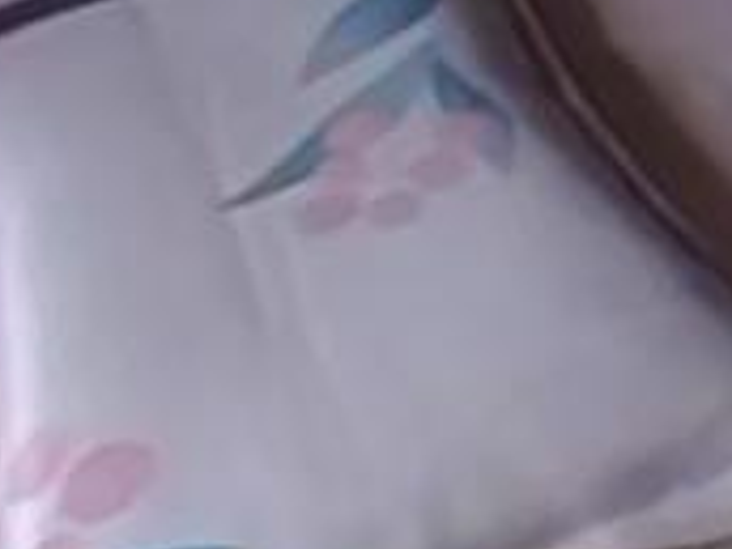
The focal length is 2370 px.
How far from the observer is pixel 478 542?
65.4 cm

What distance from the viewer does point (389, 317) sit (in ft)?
2.345

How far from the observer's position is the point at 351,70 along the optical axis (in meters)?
0.831

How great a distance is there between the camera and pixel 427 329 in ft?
2.315

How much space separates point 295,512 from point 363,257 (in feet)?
0.333

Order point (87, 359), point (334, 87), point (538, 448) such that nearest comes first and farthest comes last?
point (538, 448)
point (87, 359)
point (334, 87)

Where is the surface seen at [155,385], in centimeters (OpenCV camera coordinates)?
(-6.3, 3.3, 71.8)

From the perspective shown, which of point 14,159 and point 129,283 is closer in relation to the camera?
point 129,283

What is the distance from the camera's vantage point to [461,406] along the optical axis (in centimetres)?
68.0

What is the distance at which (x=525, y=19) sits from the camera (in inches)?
34.92

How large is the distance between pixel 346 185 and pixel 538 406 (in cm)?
13.4

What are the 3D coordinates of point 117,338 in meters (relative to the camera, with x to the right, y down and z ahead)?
(-0.077, 0.020, 0.743)

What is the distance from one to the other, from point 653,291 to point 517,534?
0.097m

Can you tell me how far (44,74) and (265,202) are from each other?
0.156m

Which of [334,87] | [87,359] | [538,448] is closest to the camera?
[538,448]

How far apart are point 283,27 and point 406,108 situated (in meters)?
0.085

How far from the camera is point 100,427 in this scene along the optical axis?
2.328ft

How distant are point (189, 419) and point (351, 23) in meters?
0.211

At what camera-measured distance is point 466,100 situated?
804 mm

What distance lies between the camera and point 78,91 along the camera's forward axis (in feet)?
2.850

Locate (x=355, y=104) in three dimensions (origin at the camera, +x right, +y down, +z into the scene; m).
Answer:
(-0.004, -0.058, 0.808)

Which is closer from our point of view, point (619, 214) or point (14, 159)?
point (619, 214)
